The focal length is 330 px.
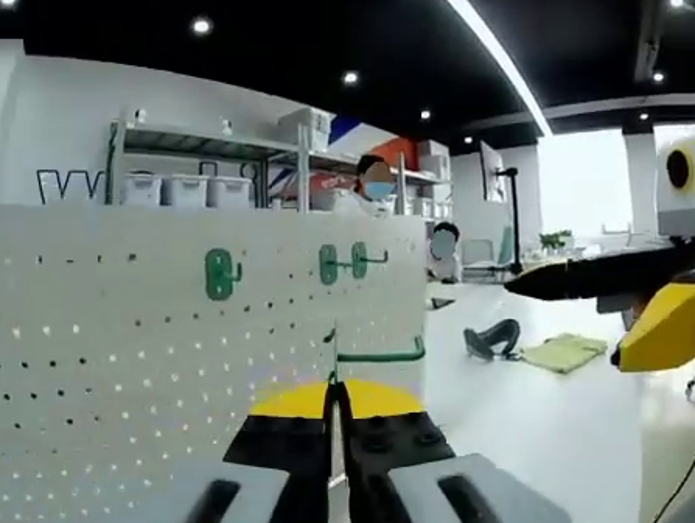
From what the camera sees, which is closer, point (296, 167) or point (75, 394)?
point (75, 394)

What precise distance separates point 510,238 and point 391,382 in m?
1.834

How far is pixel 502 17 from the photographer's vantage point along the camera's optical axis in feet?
7.140

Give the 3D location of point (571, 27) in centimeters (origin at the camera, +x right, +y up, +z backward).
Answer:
(229.0, 220.4, -204.9)

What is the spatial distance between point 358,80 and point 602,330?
3507mm

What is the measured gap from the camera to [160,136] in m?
1.852

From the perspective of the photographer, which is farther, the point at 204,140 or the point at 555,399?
the point at 204,140

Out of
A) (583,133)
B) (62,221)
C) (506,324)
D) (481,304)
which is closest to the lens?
(62,221)

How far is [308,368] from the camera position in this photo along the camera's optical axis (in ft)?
1.139

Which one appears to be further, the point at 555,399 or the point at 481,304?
the point at 481,304

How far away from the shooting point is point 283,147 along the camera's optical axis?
99.79 inches

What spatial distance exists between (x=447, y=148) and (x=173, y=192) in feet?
15.584

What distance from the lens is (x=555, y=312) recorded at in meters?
1.138

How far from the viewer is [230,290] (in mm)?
276

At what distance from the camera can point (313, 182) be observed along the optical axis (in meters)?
3.473

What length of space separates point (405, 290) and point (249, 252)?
0.857 ft

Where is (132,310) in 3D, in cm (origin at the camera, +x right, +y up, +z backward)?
(-16.3, -4.2, -21.2)

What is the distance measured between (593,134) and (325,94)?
15.290 ft

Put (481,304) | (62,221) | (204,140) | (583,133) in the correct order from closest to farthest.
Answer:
(62,221) → (481,304) → (204,140) → (583,133)

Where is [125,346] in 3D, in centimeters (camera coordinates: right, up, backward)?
(-17.0, -7.1, -20.7)

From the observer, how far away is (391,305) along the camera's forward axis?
17.88 inches

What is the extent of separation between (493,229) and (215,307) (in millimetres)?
5993

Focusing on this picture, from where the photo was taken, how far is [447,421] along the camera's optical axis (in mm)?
545
